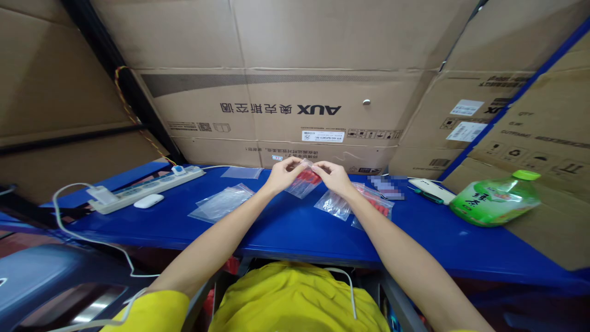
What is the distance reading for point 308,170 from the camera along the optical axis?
406 mm

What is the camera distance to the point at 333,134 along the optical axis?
507mm

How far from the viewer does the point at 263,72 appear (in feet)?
1.325

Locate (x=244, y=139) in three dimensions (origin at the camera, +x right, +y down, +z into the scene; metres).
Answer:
(-0.211, -0.141, 0.563)

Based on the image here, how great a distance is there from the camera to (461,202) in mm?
414

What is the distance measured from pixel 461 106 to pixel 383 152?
0.845ft

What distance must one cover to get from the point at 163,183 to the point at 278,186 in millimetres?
435

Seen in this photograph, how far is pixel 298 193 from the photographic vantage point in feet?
1.457

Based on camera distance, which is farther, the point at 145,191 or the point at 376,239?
the point at 145,191

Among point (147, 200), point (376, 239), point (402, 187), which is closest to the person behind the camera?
point (376, 239)

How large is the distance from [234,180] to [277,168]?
271mm

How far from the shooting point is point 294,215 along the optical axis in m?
0.423

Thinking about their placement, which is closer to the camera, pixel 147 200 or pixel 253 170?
pixel 147 200

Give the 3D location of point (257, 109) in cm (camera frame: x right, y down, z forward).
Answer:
(-13.4, -24.5, 47.4)

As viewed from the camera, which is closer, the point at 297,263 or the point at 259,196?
the point at 259,196

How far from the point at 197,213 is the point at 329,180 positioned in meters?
0.379

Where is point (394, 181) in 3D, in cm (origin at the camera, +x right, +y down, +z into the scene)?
(38.3, 7.4, 59.2)

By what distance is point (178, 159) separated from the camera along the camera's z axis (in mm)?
660

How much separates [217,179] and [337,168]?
454mm

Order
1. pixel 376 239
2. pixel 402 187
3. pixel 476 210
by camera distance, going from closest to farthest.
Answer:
pixel 376 239
pixel 476 210
pixel 402 187

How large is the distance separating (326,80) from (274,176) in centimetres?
37.5

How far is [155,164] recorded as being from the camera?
665 millimetres

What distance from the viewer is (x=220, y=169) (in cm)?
63.9
